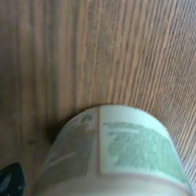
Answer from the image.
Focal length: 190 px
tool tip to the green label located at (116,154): 36 millimeters
